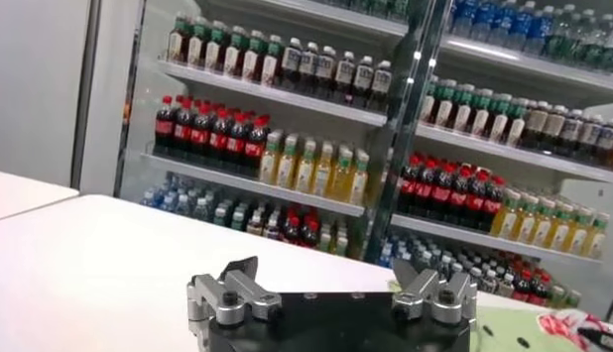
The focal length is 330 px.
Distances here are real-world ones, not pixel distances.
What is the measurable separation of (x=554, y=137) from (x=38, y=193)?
64.03 inches

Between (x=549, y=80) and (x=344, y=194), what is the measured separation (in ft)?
3.187

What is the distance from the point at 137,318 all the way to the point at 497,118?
138.0cm

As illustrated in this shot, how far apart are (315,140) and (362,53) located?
0.482 meters

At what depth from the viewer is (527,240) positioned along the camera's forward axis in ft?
4.299

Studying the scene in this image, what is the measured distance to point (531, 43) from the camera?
1308mm

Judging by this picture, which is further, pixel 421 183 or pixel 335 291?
pixel 421 183

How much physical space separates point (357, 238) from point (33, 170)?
195.1 centimetres

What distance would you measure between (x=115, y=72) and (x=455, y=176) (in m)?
1.836

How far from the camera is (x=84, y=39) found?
1811mm

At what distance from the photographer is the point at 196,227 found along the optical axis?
1.796 ft

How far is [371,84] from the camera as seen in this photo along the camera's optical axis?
1.295m

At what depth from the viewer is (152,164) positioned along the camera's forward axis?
126.8 cm

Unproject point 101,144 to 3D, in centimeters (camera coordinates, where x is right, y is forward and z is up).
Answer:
(-119.0, 189.7, 18.4)

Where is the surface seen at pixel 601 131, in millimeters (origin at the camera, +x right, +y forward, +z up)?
(1160, 1275, 175)

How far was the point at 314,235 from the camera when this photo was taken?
1.303 meters

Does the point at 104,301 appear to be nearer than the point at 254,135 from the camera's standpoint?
Yes

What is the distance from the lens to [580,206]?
1.323m

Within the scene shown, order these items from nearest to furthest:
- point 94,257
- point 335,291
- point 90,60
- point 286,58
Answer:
point 94,257, point 335,291, point 286,58, point 90,60

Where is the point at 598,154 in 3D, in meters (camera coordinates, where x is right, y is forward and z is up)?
(1.174, 1.301, 0.087)

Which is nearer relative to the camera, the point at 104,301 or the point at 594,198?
the point at 104,301

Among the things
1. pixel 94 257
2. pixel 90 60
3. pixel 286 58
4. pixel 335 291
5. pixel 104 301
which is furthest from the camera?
pixel 90 60

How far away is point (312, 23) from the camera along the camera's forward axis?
55.35 inches
